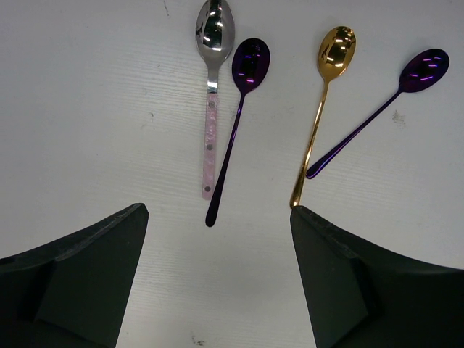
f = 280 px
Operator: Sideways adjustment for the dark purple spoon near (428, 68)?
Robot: 22.7 centimeters to the right.
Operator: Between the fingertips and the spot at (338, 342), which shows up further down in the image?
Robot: The spot at (338, 342).
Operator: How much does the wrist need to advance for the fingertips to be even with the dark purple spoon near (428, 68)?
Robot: Approximately 21.4 centimeters.
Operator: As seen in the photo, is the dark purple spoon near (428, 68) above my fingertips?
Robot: Yes.
